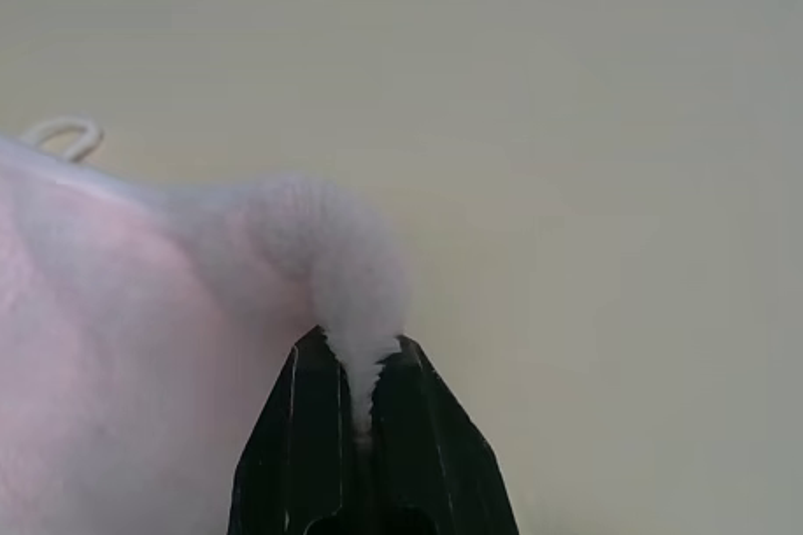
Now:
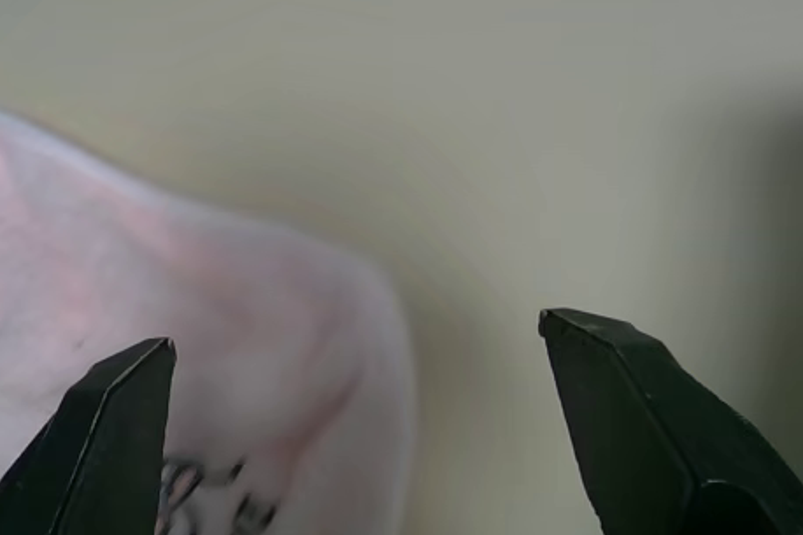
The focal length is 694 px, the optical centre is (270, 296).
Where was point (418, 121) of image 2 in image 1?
[543, 148]
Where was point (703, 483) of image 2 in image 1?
on the gripper
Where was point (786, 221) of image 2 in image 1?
out of view
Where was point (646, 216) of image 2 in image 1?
out of view
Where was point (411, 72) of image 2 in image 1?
[530, 88]
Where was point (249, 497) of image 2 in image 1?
out of view
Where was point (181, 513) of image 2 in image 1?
out of view
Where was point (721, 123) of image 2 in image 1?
out of view
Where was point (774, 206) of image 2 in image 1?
out of view
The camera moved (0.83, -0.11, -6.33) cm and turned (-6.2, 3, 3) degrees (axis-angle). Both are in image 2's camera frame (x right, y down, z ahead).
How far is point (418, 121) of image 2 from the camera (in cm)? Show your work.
In image 1: (543, 148)
Lens distortion: small
With the camera's turn undone = (543, 148) rotated by (6.2, -3, -3) degrees = (499, 57)
Parallax in x = 499 - 418 = 81 px
Pixels from centre = 499 - 270 = 229 px
Depth = (focal length * move right - pixels from centre * move ahead) / parallax = (694 * 0.83 - 229 * (-6.33)) / 81 = (576.02 - (-1449.57)) / 81 = 2025.59 / 81 = 25.0 cm
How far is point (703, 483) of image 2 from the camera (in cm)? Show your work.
In image 1: it moves with the camera, so can't triangulate
Estimated depth ~ 7.6 cm
